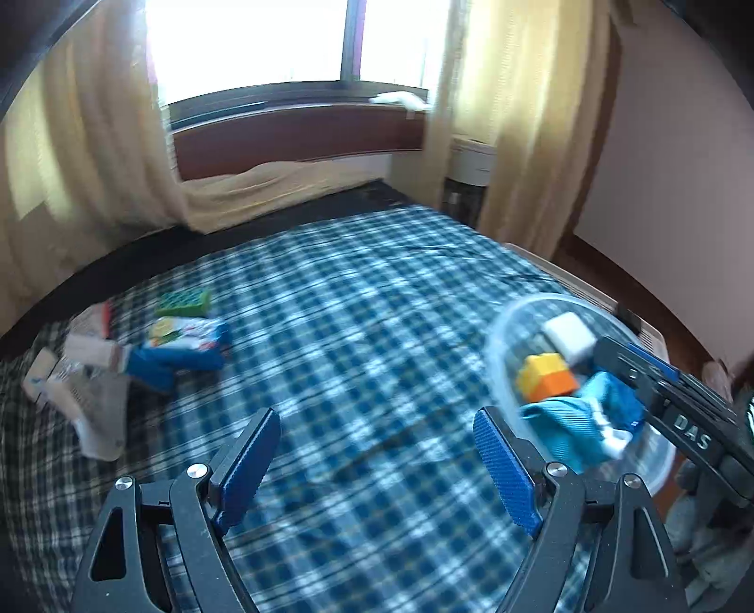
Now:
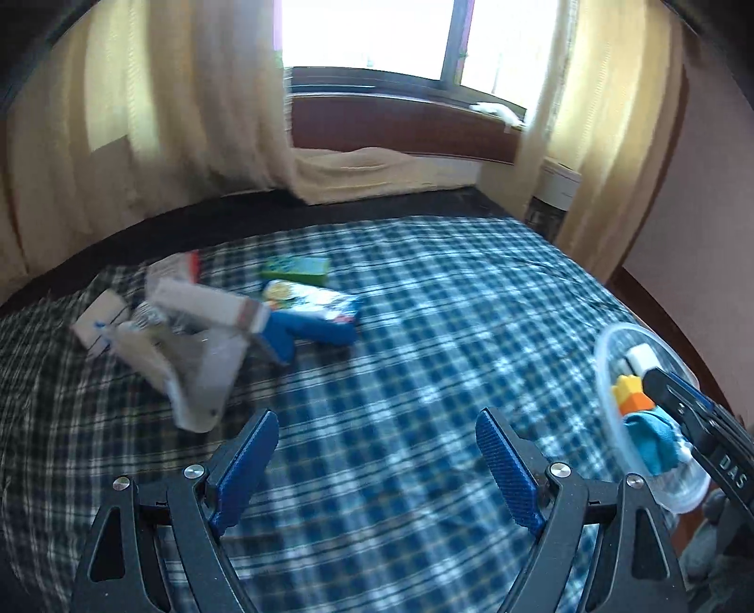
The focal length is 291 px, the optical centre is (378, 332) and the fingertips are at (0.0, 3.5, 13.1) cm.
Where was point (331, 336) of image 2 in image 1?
[199, 364]
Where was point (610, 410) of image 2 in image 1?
[508, 400]
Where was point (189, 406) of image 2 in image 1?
[100, 440]
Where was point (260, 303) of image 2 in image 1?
[123, 346]
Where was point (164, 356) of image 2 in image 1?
[77, 400]
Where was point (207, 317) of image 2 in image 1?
[95, 363]
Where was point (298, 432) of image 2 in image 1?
[178, 453]
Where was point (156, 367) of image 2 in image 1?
[74, 411]
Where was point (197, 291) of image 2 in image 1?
[87, 342]
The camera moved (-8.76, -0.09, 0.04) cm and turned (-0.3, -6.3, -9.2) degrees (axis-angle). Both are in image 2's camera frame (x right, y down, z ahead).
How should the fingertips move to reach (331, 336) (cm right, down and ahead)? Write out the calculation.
In image 1: (199, 364)
Lens distortion: too large to triangulate
Depth by eye ≈ 21.8 cm
Right of the camera = (x - centre x) · depth / focal length = (331 - 378) · 21.8 / 291 = -3.5 cm
Down from the camera = (y - centre y) · depth / focal length = (336 - 332) · 21.8 / 291 = 0.3 cm
Offset = (right, down, depth) - fingertips = (-3.5, 0.3, 21.8) - (0.0, 3.5, 13.1) = (-3.5, -3.2, 8.7) cm
Would the fingertips close on that exact spot? no
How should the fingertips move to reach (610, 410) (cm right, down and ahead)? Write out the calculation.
In image 1: (508, 400)
Lens distortion: too large to triangulate
Depth by eye ≈ 16.9 cm
Right of the camera ≈ 18.3 cm
Down from the camera ≈ 6.2 cm
Offset = (right, down, depth) - fingertips = (18.3, 6.2, 16.9) - (0.0, 3.5, 13.1) = (18.3, 2.7, 3.8) cm
Would the fingertips close on that exact spot? no
